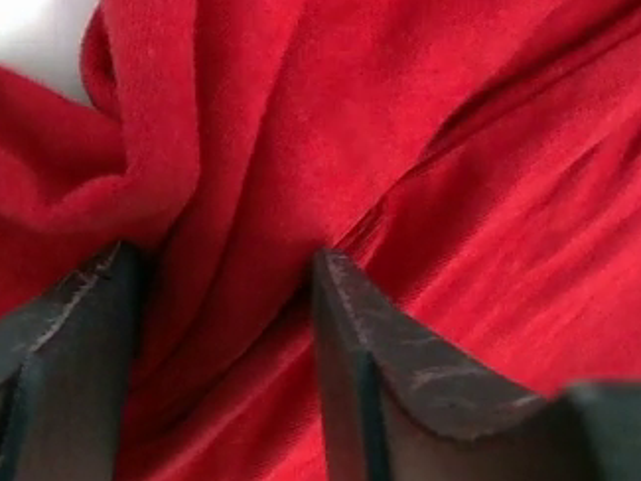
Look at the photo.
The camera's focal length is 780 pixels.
### Measure how far point 427,263 and point 425,52 are from each other.
(1) 4.3 centimetres
(2) 13.8 centimetres
(3) 7.7 centimetres
(4) 24.8 centimetres
1

### For my depth test, please say which of point 277,166 and point 618,209 is the farther object.
(1) point 618,209
(2) point 277,166
1

### Estimate how far from the lens point 385,359 is.
(1) 3.1 centimetres
(2) 5.4 centimetres
(3) 9.1 centimetres
(4) 15.6 centimetres
3

### How far is point 425,52 beyond point 54,428 as seen from the camera?
(1) 5.3 centimetres
(2) 12.1 centimetres
(3) 8.0 centimetres
1

